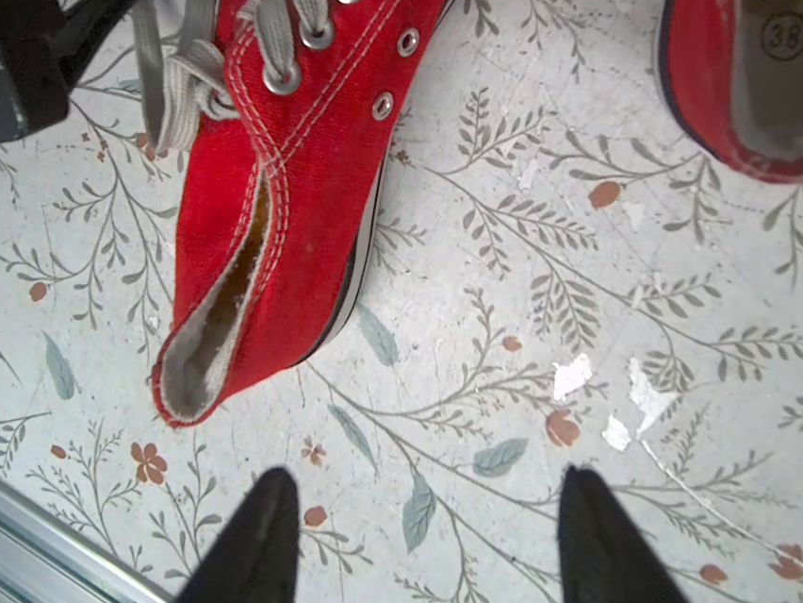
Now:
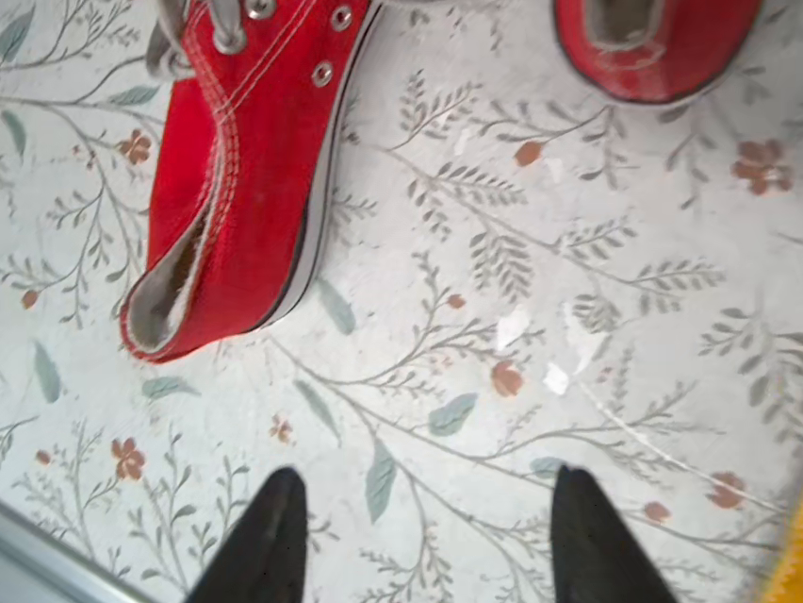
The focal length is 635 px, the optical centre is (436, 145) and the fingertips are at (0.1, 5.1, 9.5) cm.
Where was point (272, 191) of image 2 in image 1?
[321, 239]
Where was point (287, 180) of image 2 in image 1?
[337, 225]
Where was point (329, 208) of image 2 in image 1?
[374, 232]
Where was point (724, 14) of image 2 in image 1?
out of view
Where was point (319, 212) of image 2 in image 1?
[364, 245]
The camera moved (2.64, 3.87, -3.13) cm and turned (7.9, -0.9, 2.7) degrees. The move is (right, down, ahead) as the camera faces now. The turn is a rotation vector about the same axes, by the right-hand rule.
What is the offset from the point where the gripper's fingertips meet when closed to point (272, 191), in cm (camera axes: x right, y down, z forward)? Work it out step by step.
In image 1: (321, 239)
Lens distortion: small
Corrected for the turn = (321, 239) rotated by (-7.9, 0.9, -2.7) degrees = (335, 336)
Disparity in y = 336 - 191 = 145 px
Pixels from centre = 336 - 145 = 191 px
Depth = (focal length * move down - pixels from centre * move ahead) / disparity = (635 * 3.87 - 191 * (-3.13)) / 145 = (2457.45 - (-597.83)) / 145 = 3055.28 / 145 = 21.1 cm
Right of the camera = (x - centre x) * depth / focal length = (272 - 436) * 21.1 / 635 = -5.4 cm
Down from the camera = (y - centre y) * depth / focal length = (191 - 145) * 21.1 / 635 = 1.5 cm
Offset = (right, down, depth) - fingertips = (-5.4, 1.5, 21.1) - (0.1, 5.1, 9.5) = (-5.5, -3.6, 11.6) cm
Between the fingers? no
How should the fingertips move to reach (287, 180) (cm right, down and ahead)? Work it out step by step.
In image 1: (337, 225)
Lens distortion: small
Corrected for the turn = (337, 225) rotated by (-7.9, 0.9, -2.7) degrees = (351, 320)
Disparity in y = 320 - 180 = 140 px
Pixels from centre = 320 - 145 = 175 px
Depth = (focal length * move down - pixels from centre * move ahead) / disparity = (635 * 3.87 - 175 * (-3.13)) / 140 = (2457.45 - (-547.75)) / 140 = 3005.2 / 140 = 21.5 cm
Right of the camera = (x - centre x) * depth / focal length = (287 - 436) * 21.5 / 635 = -5.0 cm
Down from the camera = (y - centre y) * depth / focal length = (180 - 145) * 21.5 / 635 = 1.2 cm
Offset = (right, down, depth) - fingertips = (-5.0, 1.2, 21.5) - (0.1, 5.1, 9.5) = (-5.1, -3.9, 12.0) cm
Between the fingers? no
